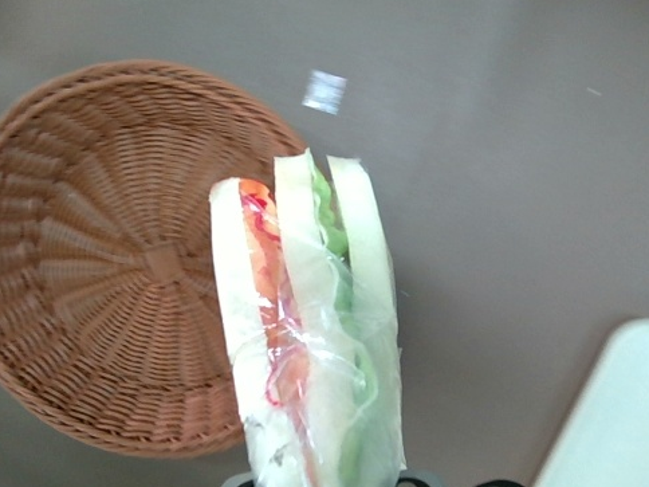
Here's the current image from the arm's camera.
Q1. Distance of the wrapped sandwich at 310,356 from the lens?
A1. 12.8 cm

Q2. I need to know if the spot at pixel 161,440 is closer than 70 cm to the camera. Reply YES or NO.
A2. YES

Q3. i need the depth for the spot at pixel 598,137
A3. 40.4 cm

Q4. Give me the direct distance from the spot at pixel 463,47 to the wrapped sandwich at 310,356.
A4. 35.2 cm

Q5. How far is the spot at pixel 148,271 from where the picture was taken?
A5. 43.3 cm

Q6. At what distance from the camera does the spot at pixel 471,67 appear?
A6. 40.8 cm

